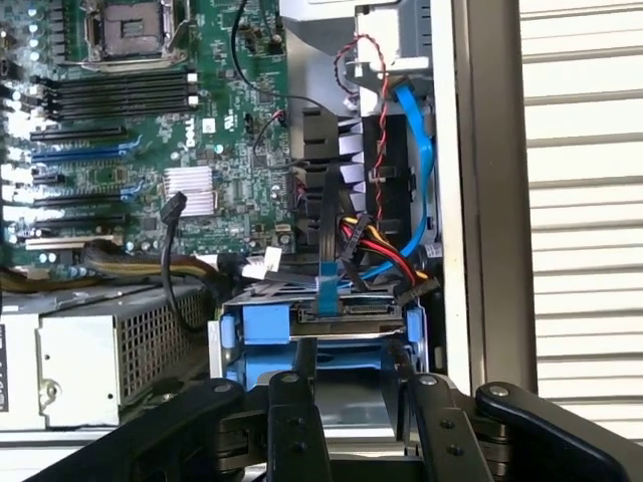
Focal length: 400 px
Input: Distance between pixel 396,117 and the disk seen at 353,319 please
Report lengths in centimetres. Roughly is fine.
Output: I get 14 centimetres.
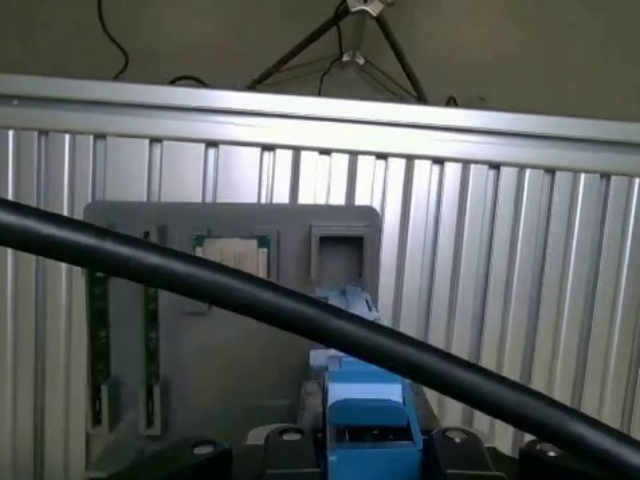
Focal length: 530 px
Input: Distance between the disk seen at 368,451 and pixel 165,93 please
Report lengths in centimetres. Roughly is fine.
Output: I get 32 centimetres.
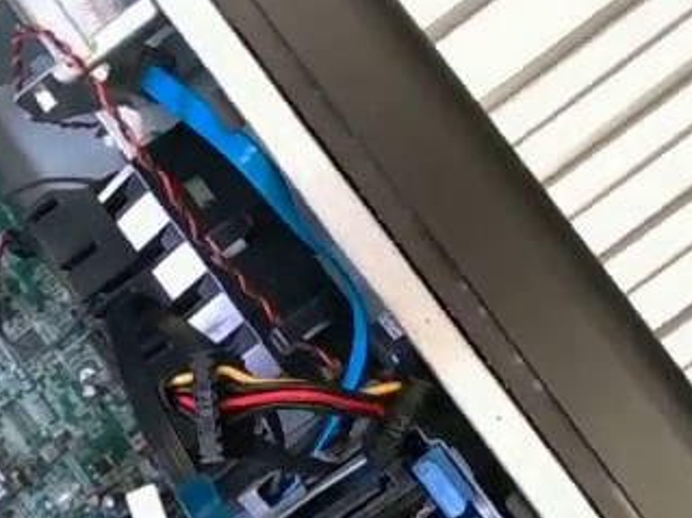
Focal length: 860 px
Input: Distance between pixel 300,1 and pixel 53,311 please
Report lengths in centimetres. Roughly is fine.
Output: I get 21 centimetres.
